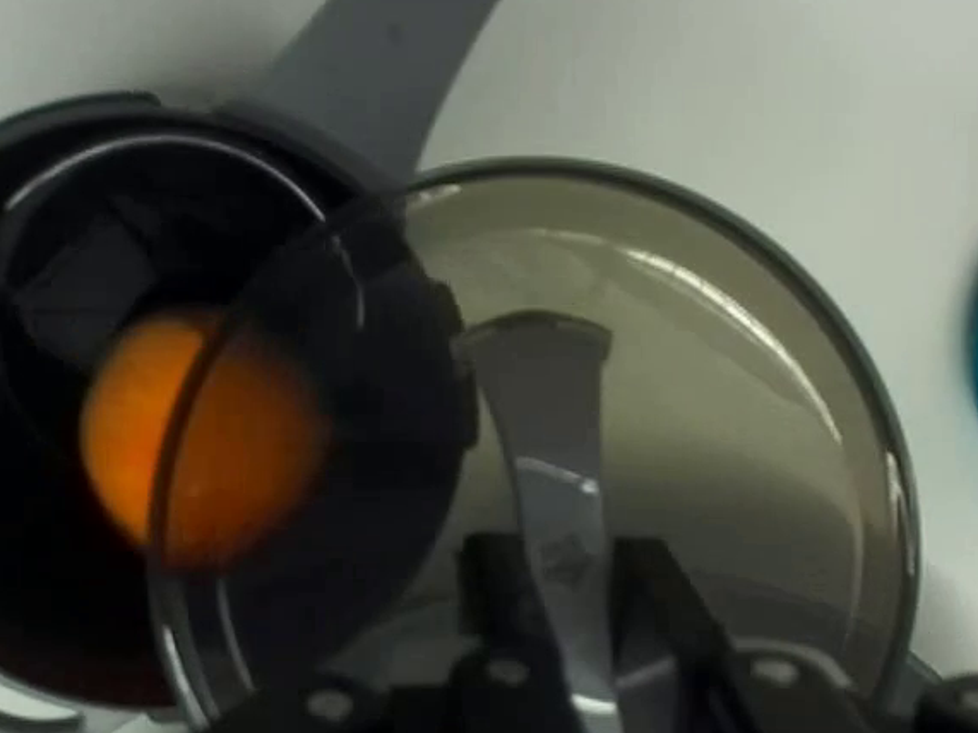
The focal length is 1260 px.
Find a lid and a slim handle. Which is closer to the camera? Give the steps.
Lid: pixel (747, 461), depth ≈ 18.5 cm
Slim handle: pixel (360, 81), depth ≈ 28.8 cm
Depths: 18.5 < 28.8
Answer: lid
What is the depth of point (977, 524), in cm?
34.3
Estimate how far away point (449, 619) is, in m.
0.182
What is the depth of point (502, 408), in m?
0.177
